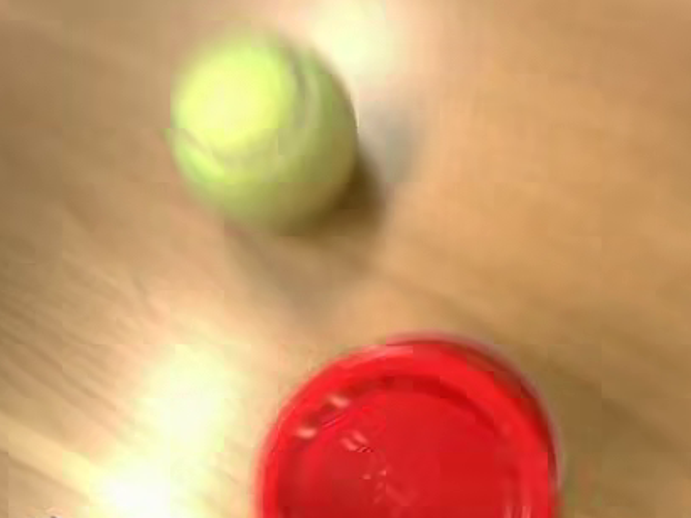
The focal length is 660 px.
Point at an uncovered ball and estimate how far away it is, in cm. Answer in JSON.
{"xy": [265, 127], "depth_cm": 20.0}
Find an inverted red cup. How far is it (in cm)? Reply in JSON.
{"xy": [407, 495], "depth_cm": 12.9}
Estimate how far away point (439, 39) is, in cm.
26.5
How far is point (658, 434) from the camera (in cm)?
23.4
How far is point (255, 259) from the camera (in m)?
0.261
